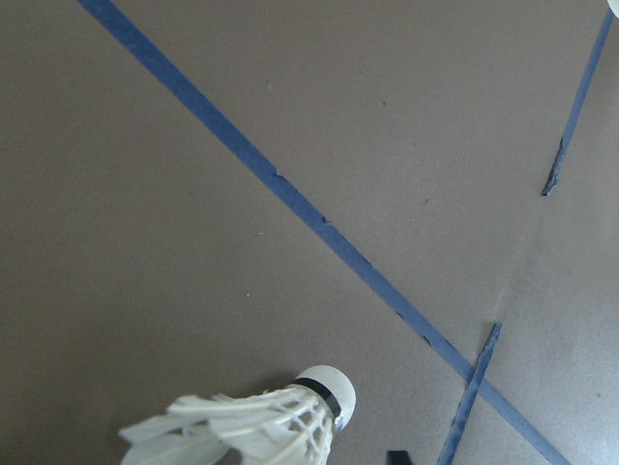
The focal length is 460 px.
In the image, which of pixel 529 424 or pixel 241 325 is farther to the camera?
pixel 529 424

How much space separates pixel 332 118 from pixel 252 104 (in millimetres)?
49

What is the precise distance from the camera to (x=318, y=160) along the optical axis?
24.6 centimetres

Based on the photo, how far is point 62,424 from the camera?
174 millimetres

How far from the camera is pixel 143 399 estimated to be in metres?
0.191

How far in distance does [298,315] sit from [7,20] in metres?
0.174

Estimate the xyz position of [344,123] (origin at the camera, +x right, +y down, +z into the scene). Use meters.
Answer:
(0.020, -0.066, 0.257)

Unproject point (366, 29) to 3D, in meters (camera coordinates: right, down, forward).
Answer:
(0.033, -0.124, 0.268)

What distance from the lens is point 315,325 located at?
0.242 m

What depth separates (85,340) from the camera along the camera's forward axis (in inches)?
7.08

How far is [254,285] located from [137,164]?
7.7 cm

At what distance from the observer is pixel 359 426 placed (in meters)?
0.257

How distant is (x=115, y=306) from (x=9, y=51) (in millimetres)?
103

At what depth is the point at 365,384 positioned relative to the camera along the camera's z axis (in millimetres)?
260

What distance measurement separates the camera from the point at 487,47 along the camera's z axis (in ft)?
1.105

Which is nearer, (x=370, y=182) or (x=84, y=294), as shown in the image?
(x=84, y=294)

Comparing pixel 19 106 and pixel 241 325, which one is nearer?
pixel 19 106
